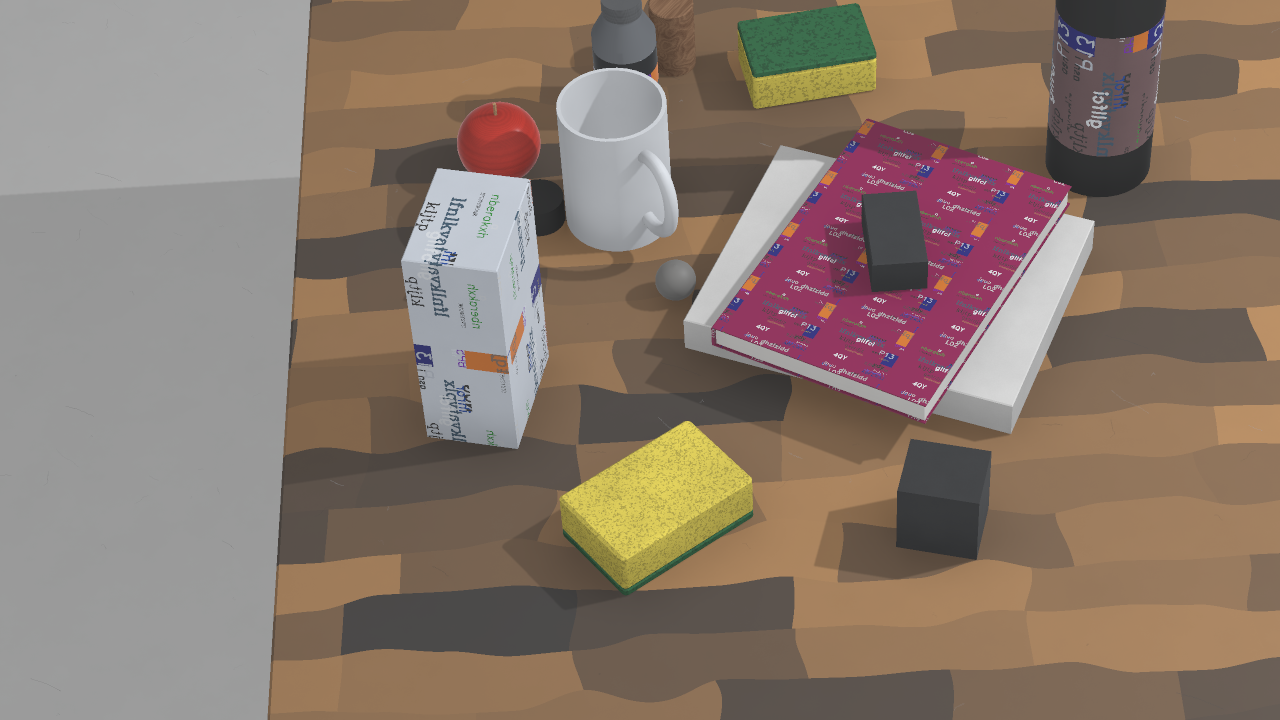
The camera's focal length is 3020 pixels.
From the camera, how far is the block at (943,499)?
(A) 192cm
(B) 44cm
(C) 92cm
-> A
I'd like to know the distance between the mug at (616,159) and the block at (943,499).
(A) 36cm
(B) 25cm
-> A
Range to the sponge at (656,507)?
(A) 195cm
(B) 95cm
(C) 46cm
(D) 403cm
-> A
How far do you reckon the spot at pixel (1033,196) is from the sponge at (656,507)?
(A) 18cm
(B) 38cm
-> B
Please tell me the depth of the spot at pixel (1173,683) as seen from the camera.
(A) 270cm
(B) 188cm
-> B
The spot at pixel (1173,683) is how far from the spot at pixel (837,373)?
(A) 47cm
(B) 112cm
(C) 31cm
(D) 73cm
-> C
